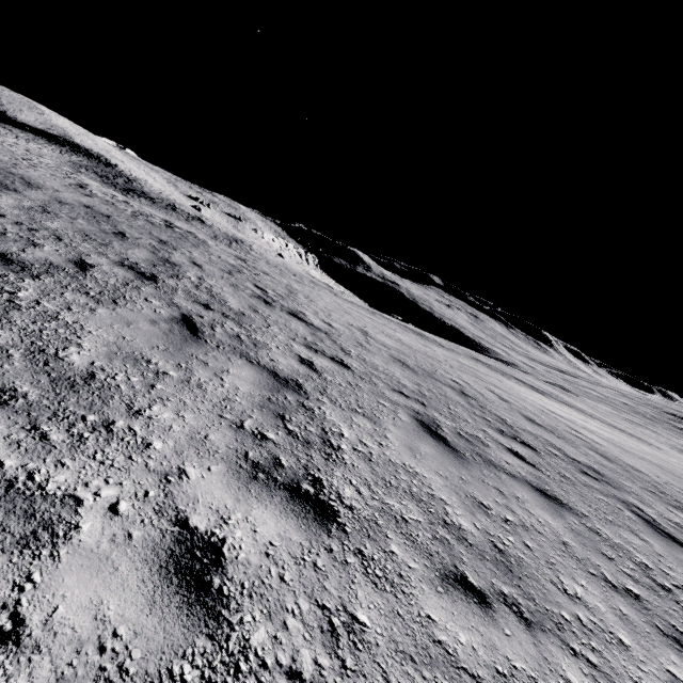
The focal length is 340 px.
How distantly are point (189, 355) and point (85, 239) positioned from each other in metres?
5.15

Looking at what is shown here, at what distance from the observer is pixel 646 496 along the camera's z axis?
23.2 ft

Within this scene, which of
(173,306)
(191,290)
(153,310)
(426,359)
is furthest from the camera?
(426,359)

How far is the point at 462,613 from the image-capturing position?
2.38 metres

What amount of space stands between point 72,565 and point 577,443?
1101 cm

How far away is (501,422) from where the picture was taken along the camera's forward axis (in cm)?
784

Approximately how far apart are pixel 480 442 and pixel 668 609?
2776mm

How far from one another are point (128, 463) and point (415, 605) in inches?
85.6

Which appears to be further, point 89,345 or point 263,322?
point 263,322

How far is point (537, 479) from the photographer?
5383mm

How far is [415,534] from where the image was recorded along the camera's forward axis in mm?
2963

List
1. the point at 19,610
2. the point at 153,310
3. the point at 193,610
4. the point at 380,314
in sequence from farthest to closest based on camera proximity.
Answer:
the point at 380,314, the point at 153,310, the point at 193,610, the point at 19,610

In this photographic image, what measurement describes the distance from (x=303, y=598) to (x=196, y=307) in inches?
207

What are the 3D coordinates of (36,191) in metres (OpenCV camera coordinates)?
(-8.45, -4.16, 9.48)

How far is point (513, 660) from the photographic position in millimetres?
2191

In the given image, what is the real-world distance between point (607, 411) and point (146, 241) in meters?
74.6

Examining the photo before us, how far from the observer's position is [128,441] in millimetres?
2576

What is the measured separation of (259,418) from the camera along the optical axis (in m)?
3.62

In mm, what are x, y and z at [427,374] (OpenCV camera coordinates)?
(2366, 897, 9406)

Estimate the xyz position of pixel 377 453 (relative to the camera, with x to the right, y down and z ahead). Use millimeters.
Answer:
(421, 1314, 4023)

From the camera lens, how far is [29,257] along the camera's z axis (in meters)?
5.07

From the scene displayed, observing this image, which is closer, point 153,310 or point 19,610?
point 19,610

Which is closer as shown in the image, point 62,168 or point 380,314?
point 62,168
